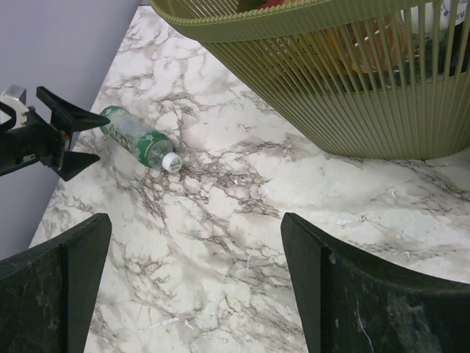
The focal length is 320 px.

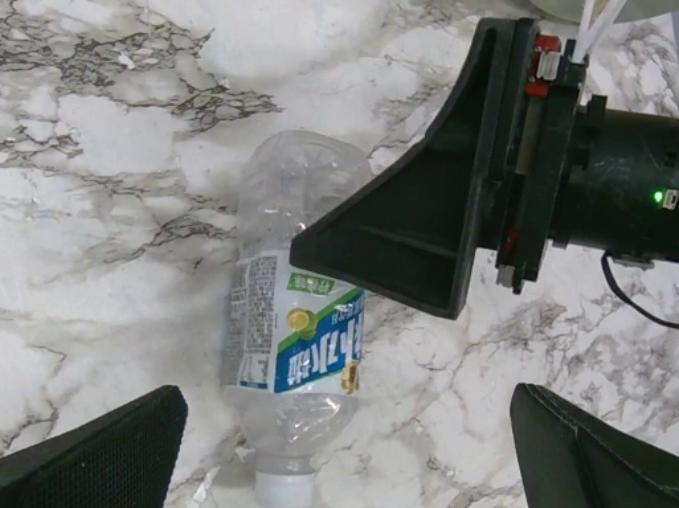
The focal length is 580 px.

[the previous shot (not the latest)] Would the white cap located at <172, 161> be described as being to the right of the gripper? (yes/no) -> no
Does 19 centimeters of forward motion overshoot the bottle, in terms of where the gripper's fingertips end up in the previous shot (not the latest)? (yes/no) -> no
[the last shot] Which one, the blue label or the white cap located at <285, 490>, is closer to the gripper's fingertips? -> the blue label
